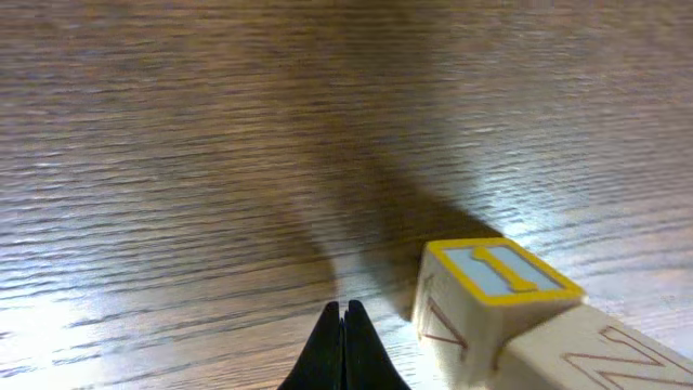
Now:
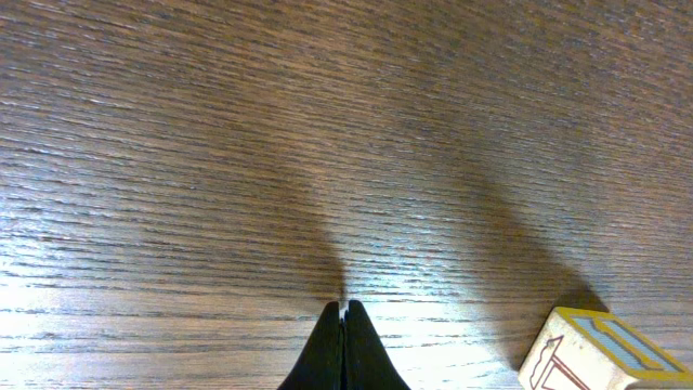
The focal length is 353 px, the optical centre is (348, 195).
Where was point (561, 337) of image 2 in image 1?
[433, 275]
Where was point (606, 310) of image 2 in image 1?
[499, 235]
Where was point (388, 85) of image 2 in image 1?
[68, 22]
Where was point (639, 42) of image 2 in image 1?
out of view
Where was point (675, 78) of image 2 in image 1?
out of view
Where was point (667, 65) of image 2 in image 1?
out of view
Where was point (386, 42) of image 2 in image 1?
out of view
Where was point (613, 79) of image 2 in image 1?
out of view
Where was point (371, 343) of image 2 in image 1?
on the gripper
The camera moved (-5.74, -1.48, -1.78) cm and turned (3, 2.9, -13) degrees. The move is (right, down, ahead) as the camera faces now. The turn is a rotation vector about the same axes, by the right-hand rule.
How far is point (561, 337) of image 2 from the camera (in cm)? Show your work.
In image 1: (433, 275)
Lens distortion: small
Corrected for the turn = (433, 275) rotated by (-3, -2.9, 13) degrees = (393, 309)
Shift in x = 393 − 561 = -168 px
Pixels from centre = 393 − 348 = 45 px
Depth = (focal length × move right − pixels from centre × move ahead) / shift = (353 × (-5.74) − 45 × (-1.78)) / (-168) = (-2026.22 − (-80.1)) / (-168) = -1946.12 / (-168) = 11.6 cm
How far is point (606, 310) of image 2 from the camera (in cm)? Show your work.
In image 1: (499, 235)
Lens distortion: small
Corrected for the turn = (499, 235) rotated by (-3, -2.9, 13) degrees = (465, 283)
Shift in x = 465 − 606 = -141 px
Pixels from centre = 465 − 348 = 117 px
Depth = (focal length × move right − pixels from centre × move ahead) / shift = (353 × (-5.74) − 117 × (-1.78)) / (-141) = (-2026.22 − (-208.26)) / (-141) = -1817.96 / (-141) = 12.9 cm
